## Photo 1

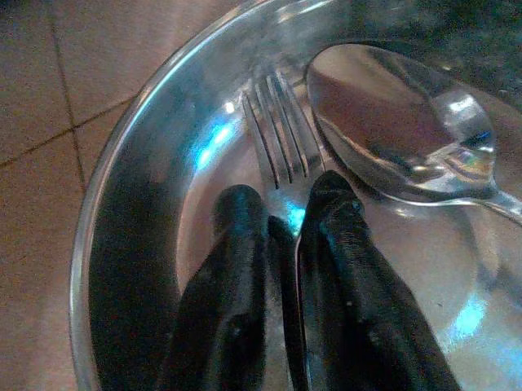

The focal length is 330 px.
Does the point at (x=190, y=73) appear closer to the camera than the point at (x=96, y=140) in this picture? Yes
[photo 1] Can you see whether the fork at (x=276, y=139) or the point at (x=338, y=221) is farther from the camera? As for the fork at (x=276, y=139) and the point at (x=338, y=221), the farther away is the fork at (x=276, y=139).
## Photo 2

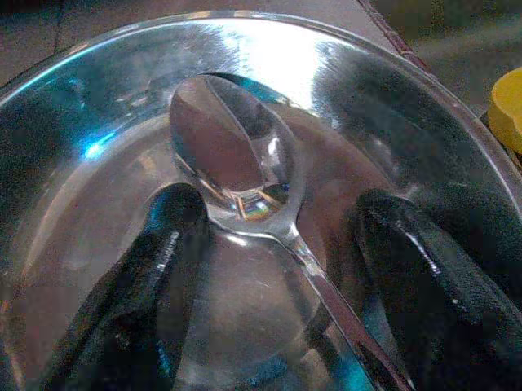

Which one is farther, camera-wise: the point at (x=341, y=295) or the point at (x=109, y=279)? Depth comparison of the point at (x=341, y=295) and the point at (x=109, y=279): the farther is the point at (x=341, y=295).
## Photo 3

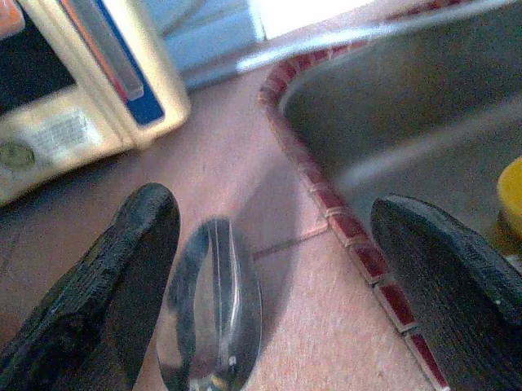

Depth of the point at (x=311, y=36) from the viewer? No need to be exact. The distance between the camera and the point at (x=311, y=36) comes out to 322 mm.
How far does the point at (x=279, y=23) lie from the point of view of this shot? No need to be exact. The range from the camera to the point at (x=279, y=23) is 345 mm.
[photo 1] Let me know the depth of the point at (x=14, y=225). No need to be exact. The distance from the camera to the point at (x=14, y=225) is 138 mm.
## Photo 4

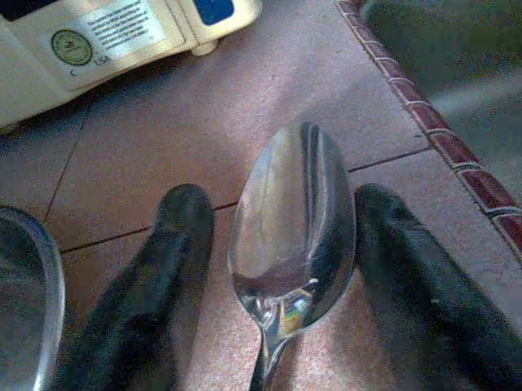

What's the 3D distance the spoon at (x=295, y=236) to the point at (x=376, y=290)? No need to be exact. The actual distance between the spoon at (x=295, y=236) and the point at (x=376, y=290) is close to 27 mm.
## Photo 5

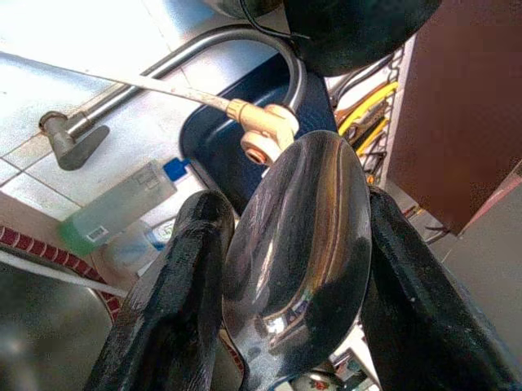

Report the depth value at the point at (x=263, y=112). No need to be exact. The point at (x=263, y=112) is at a depth of 312 mm.
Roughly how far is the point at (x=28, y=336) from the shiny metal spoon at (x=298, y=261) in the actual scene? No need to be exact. As the crow flies, the point at (x=28, y=336) to the shiny metal spoon at (x=298, y=261) is 531 mm.
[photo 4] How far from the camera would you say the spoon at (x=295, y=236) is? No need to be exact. The range from the camera to the spoon at (x=295, y=236) is 95 mm.
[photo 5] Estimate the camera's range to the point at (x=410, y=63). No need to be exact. Measured from the camera, the point at (x=410, y=63) is 771 mm away.
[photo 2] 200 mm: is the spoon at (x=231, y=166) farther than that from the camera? No
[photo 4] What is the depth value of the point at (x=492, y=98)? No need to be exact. The range from the camera to the point at (x=492, y=98) is 305 mm.
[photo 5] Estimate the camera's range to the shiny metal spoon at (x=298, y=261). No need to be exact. The shiny metal spoon at (x=298, y=261) is at a depth of 69 mm.
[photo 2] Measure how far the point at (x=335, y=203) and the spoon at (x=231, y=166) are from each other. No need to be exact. Between the point at (x=335, y=203) and the spoon at (x=231, y=166), the distance is 38 mm.
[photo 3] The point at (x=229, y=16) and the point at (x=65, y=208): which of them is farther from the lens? Between the point at (x=65, y=208) and the point at (x=229, y=16), the one that lies farther from the camera is the point at (x=229, y=16).
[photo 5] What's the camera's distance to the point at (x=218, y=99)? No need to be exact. The point at (x=218, y=99) lies at roughly 331 mm from the camera.
